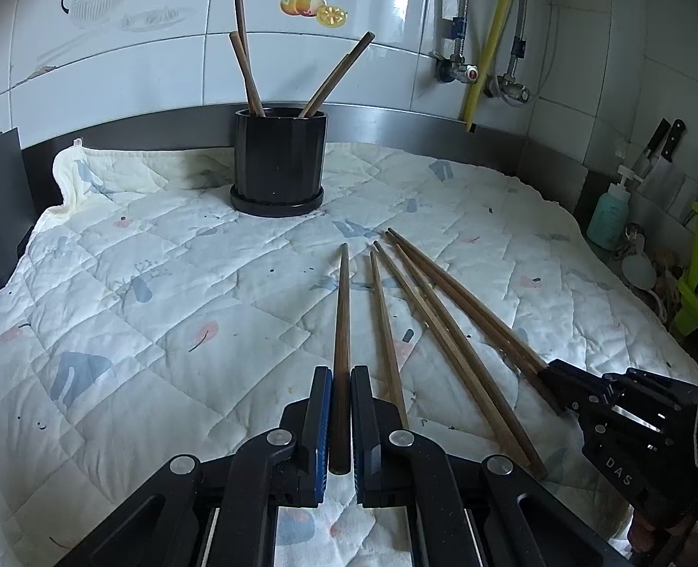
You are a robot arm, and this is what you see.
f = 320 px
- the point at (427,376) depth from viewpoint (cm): 18.9
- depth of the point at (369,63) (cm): 41.2
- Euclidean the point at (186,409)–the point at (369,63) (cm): 50.4
